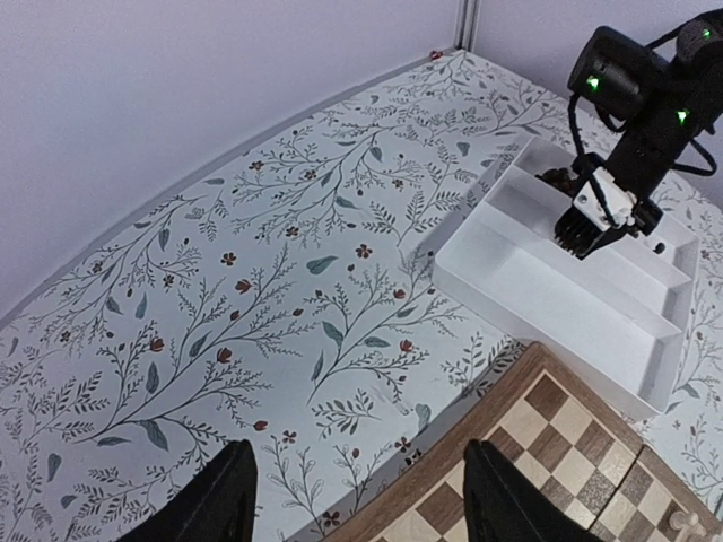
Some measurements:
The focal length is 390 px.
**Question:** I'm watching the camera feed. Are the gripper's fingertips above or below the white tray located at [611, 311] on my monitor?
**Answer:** The gripper's fingertips appear below the white tray located at [611, 311] in the picture.

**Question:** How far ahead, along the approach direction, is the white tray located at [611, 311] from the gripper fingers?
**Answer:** 22.9 cm.

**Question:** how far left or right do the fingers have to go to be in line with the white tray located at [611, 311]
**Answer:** Roughly 26.6 cm to the right for the white tray located at [611, 311].

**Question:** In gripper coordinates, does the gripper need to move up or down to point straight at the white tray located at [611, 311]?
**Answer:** In the end effector's frame, pointing straight at the white tray located at [611, 311] requires the gripper to move down.

